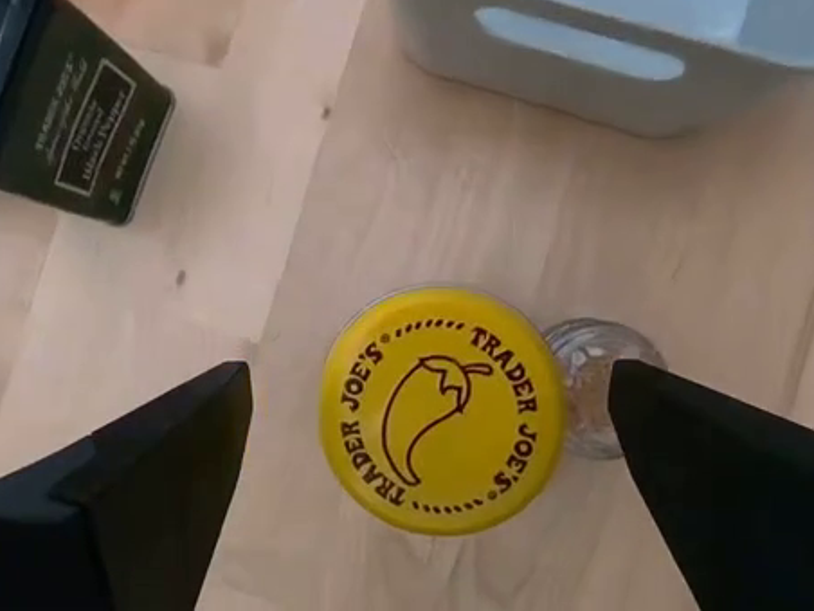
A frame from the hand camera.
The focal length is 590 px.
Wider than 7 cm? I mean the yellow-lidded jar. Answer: No.
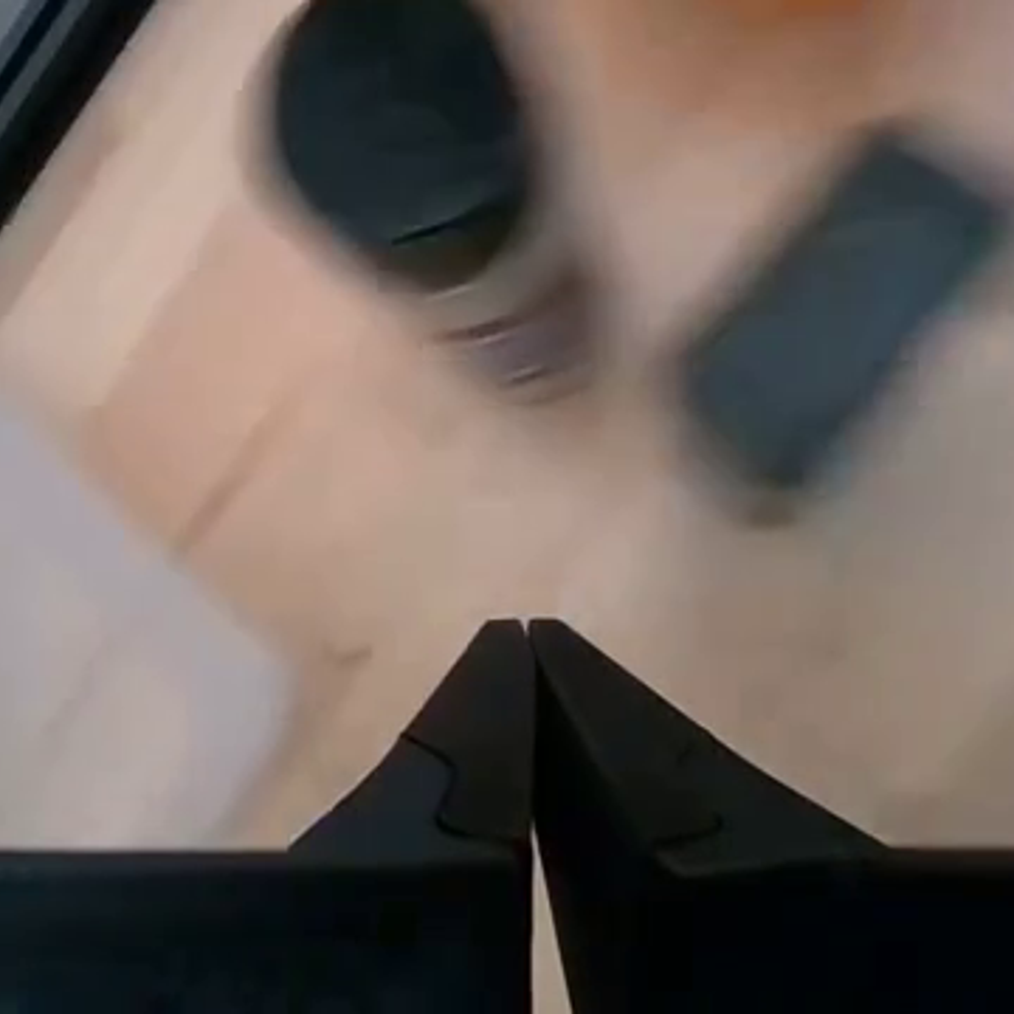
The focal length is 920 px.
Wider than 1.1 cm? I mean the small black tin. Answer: Yes.
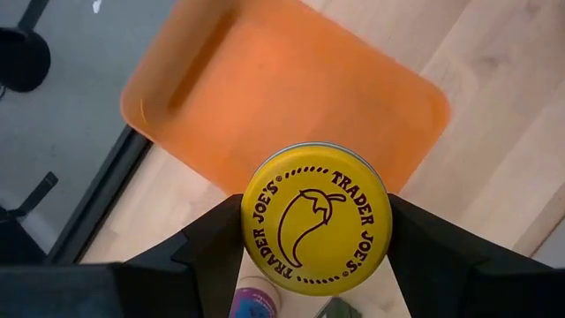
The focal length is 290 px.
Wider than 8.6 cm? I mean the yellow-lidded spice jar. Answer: No.
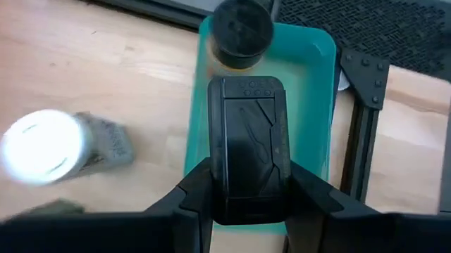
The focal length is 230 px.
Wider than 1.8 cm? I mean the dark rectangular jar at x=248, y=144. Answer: Yes.
